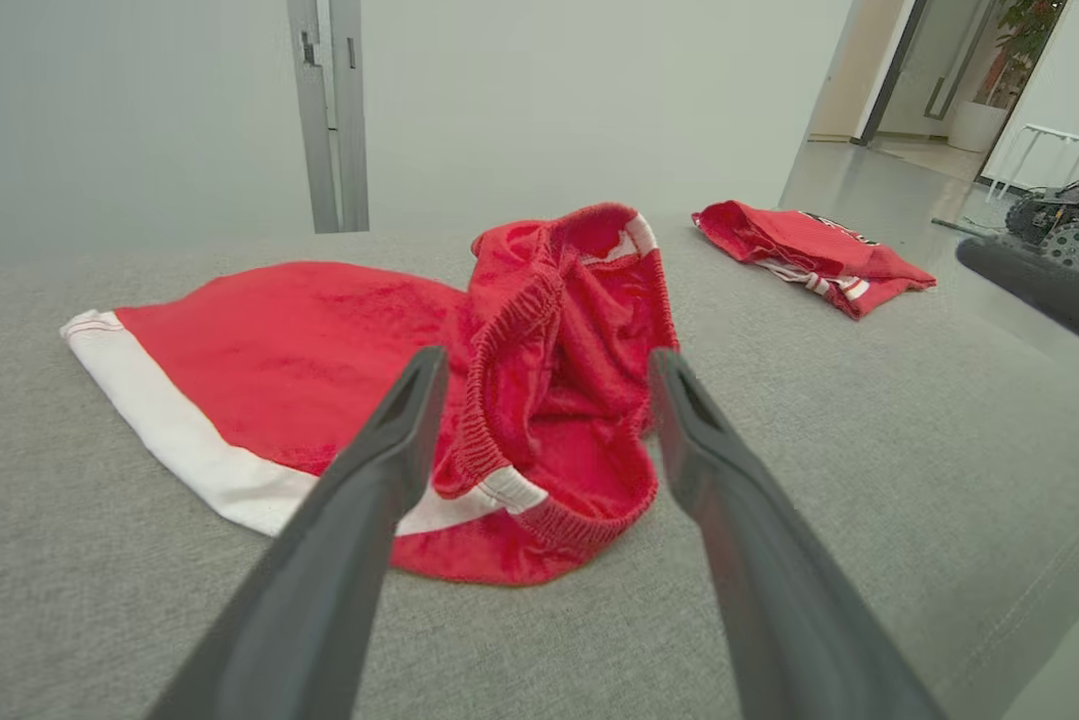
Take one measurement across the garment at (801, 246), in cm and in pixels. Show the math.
Physical span ≈ 19.1 cm
Edge pixels: (716, 204), (897, 295)
Apparent span = √((897 - 716)² + (295 - 204)²) = 203 px
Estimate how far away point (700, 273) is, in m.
0.45
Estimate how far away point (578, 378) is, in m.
0.25
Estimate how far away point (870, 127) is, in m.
3.80
